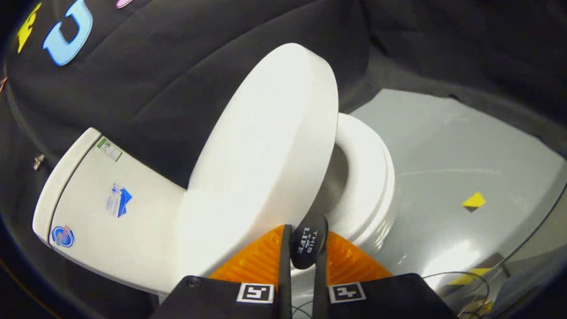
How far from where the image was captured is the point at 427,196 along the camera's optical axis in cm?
45.6

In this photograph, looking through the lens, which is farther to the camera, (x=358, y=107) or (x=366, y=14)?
(x=358, y=107)

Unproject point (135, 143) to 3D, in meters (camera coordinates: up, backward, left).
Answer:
(0.060, -0.747, 0.631)

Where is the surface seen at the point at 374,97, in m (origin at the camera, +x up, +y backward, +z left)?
(0.309, -0.850, -0.400)

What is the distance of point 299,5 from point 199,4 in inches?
13.62

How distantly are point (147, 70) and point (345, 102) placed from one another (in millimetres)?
815

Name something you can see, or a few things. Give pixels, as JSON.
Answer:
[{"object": "toilet lid", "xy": [265, 154]}, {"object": "seat", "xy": [365, 181]}]

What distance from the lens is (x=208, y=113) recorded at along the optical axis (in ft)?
2.470

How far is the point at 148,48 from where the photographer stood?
1.745ft

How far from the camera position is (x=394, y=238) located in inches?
17.10

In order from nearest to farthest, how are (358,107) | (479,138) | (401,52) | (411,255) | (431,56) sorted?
(411,255) < (479,138) < (431,56) < (401,52) < (358,107)

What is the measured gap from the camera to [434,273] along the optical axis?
317 millimetres

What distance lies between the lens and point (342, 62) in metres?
0.732

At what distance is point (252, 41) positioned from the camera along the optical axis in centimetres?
61.5

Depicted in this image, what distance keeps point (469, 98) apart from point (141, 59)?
1186 mm

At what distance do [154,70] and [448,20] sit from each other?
1.010 m

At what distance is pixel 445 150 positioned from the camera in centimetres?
50.8

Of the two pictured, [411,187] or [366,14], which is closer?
[411,187]
